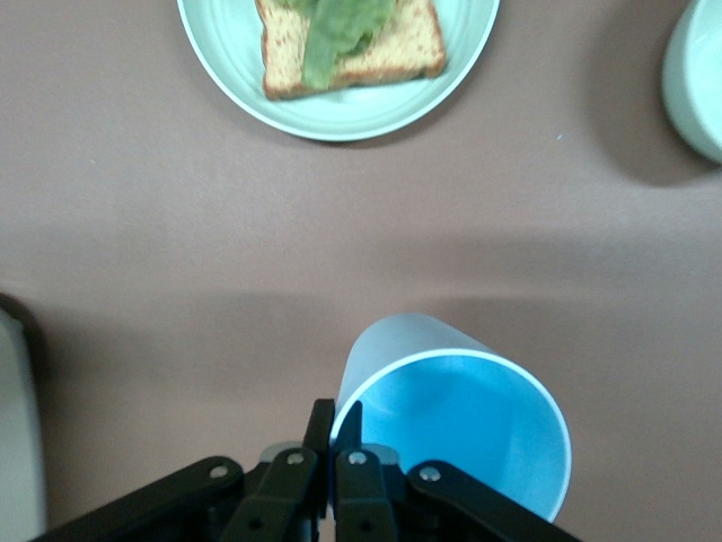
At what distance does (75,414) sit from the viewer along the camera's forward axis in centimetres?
33.3

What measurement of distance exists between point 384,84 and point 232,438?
0.916ft

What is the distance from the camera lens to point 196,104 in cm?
29.9

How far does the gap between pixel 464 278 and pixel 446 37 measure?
161mm

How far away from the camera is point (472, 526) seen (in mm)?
93

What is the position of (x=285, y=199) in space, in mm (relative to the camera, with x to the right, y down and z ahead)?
(-55, -54, 307)

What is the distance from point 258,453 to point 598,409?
10.12 inches

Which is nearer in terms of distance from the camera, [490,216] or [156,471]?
[490,216]

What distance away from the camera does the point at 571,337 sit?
0.314 meters

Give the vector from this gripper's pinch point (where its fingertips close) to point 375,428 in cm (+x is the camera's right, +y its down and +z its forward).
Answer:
(1.5, 1.1, 4.6)

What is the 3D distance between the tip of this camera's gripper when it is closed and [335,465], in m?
0.046

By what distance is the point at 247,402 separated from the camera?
1.077 ft

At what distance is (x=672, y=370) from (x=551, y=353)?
90 mm

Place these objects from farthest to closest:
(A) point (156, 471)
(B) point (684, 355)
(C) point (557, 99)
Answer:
(A) point (156, 471) > (B) point (684, 355) > (C) point (557, 99)

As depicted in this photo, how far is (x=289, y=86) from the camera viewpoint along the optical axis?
0.273 m

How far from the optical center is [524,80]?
29.1cm

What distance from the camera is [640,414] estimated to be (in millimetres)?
321

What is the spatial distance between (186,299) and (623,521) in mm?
371

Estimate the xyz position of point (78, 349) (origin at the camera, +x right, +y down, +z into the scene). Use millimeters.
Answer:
(-215, 55, 326)

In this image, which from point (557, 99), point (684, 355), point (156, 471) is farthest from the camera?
point (156, 471)

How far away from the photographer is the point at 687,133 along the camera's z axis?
25.8cm

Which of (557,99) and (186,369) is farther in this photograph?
(186,369)

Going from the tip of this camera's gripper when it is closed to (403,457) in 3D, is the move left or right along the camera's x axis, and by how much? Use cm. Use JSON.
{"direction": "right", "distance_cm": 2.8}

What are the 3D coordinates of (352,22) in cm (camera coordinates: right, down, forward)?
(-0.7, -14.7, 25.2)

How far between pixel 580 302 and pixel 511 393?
171 millimetres

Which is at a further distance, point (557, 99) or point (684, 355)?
point (684, 355)

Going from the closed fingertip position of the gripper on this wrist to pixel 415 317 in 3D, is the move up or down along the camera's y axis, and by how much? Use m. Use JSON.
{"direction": "up", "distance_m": 0.041}
